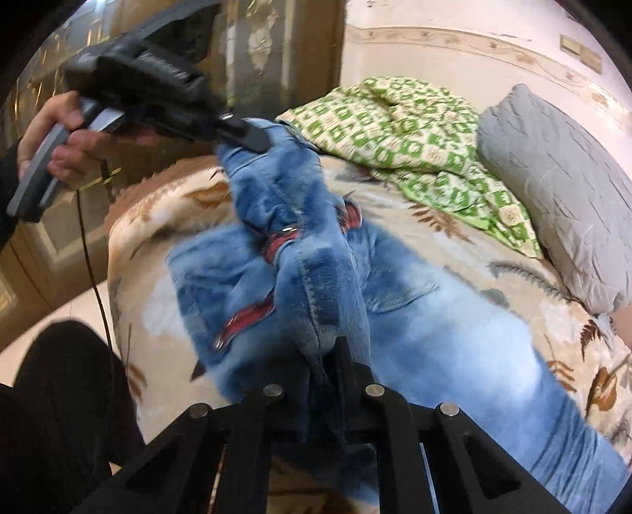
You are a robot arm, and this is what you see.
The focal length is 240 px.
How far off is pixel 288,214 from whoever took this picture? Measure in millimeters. approx. 152 millimeters
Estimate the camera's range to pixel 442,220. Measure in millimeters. approx. 373 millimeters
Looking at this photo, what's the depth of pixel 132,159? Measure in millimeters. approx. 613 millimeters
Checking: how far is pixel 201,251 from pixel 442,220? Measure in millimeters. approx. 370 millimeters
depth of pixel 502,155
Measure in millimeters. approx. 361 millimeters
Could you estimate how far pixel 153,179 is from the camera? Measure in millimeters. approx. 428 millimeters
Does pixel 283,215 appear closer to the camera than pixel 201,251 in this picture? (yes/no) yes
